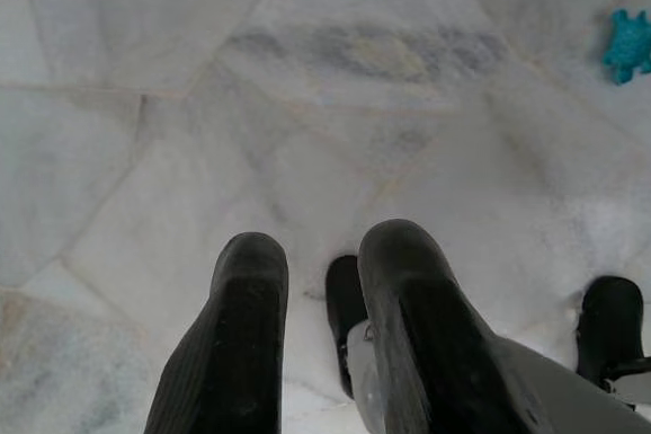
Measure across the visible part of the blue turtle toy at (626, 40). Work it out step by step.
Real span ≈ 8.7 cm
Edge pixels: (626, 11), (626, 81)
Apparent span = 81 - 11 = 70 px
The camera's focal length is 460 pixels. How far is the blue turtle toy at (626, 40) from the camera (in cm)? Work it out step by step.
Distance from the camera = focal length · real span / apparent span = 460 · 8.7 / 70 = 57.2 cm
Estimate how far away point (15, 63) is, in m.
0.686
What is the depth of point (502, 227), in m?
0.614
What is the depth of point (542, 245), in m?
0.611
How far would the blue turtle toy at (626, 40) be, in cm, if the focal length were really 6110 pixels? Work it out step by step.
Distance from the camera = focal length · real span / apparent span = 6110 · 8.7 / 70 = 759.4 cm
